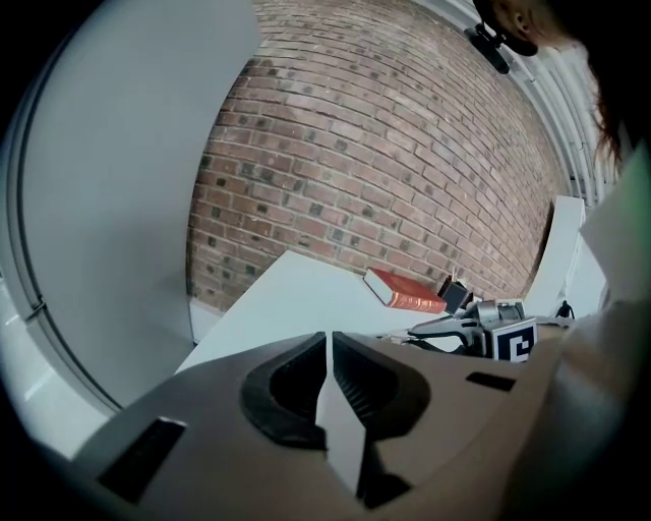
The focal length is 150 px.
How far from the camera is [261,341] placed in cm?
17.1

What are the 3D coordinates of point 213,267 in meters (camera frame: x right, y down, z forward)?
(-0.460, 0.032, 0.549)

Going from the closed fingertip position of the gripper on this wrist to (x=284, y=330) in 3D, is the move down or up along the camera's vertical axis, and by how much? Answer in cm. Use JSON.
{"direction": "down", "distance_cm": 4.8}

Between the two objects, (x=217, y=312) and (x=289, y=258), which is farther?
(x=217, y=312)

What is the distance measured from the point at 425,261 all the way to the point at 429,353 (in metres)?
0.622

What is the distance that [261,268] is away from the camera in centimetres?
55.8

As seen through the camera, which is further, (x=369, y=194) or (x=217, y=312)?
(x=217, y=312)

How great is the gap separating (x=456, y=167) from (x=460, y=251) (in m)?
0.367

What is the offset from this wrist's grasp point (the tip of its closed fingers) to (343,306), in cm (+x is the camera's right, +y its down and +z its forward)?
(3.0, 4.9, 21.0)

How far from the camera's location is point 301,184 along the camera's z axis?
1.559 ft

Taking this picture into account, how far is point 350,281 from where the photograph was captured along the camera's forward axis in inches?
18.55

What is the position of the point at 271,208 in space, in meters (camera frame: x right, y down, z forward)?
(-0.185, -0.175, 0.494)

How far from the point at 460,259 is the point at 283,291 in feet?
2.514

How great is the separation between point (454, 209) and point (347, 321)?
24.88 inches

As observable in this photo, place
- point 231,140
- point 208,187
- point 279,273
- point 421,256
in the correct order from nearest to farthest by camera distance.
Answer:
point 279,273 < point 231,140 < point 208,187 < point 421,256

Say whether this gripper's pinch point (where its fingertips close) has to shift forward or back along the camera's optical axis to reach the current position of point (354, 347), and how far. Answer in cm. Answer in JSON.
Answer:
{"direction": "back", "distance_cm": 2.7}

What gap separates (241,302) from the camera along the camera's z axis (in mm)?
220

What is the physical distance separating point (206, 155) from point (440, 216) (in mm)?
927

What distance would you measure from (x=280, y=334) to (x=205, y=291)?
61.5cm

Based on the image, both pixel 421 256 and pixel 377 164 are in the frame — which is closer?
pixel 377 164

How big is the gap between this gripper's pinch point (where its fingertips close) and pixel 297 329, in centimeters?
12.6

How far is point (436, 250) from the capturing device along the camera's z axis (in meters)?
0.561

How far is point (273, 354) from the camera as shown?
0.071m

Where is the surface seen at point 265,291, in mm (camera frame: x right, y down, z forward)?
(-111, 60, 273)

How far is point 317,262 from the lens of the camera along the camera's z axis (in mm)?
536

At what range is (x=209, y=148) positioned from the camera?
0.410m

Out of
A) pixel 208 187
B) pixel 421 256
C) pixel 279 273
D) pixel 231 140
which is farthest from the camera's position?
pixel 421 256
